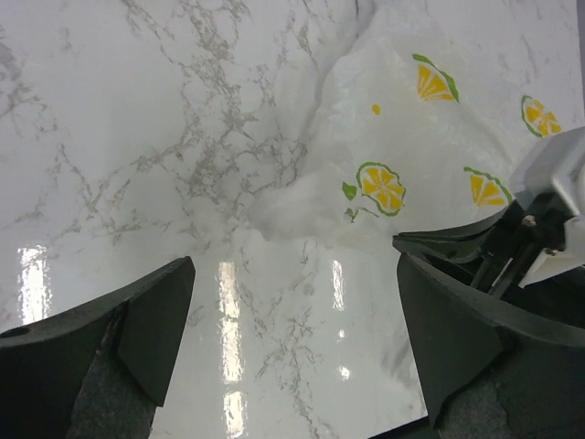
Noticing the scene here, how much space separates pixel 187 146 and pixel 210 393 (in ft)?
0.714

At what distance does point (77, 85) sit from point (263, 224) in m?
0.190

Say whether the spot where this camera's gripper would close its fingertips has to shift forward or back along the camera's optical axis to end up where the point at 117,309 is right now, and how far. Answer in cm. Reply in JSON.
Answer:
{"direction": "back", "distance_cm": 5.9}

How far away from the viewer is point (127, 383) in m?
0.093

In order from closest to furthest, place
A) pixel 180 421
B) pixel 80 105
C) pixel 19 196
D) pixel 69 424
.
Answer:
pixel 69 424 → pixel 19 196 → pixel 80 105 → pixel 180 421

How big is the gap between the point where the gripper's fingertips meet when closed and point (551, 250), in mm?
130

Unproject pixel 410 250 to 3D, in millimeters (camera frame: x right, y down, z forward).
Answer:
(96, 25, 305)

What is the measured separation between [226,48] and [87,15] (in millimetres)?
114

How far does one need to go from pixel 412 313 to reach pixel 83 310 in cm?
10.7

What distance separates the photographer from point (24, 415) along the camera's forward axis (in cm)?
6.2

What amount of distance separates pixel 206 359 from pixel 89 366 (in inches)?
10.04

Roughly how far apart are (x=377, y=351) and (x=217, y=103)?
310 mm

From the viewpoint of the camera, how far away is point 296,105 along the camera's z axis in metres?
0.368

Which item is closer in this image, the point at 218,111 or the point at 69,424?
the point at 69,424

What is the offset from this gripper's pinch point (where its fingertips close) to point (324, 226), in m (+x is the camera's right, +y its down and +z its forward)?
(0.030, -0.013, 0.219)

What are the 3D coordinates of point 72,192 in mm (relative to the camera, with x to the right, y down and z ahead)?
(-172, -22, 272)

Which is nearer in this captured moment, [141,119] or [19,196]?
[19,196]

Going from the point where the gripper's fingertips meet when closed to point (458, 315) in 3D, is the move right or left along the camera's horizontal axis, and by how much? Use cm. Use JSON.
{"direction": "right", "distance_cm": 4.5}

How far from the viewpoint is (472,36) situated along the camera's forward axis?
0.511m

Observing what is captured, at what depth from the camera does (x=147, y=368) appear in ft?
0.346

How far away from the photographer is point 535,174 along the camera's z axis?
16.9cm

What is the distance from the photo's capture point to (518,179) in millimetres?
176

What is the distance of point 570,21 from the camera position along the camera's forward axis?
25.44 inches

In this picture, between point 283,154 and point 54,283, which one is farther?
point 283,154

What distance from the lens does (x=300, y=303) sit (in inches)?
14.08

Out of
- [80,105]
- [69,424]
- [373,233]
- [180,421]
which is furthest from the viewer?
[373,233]

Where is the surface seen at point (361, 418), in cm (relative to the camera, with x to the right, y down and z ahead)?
(6.9, 21.4, 38.5)
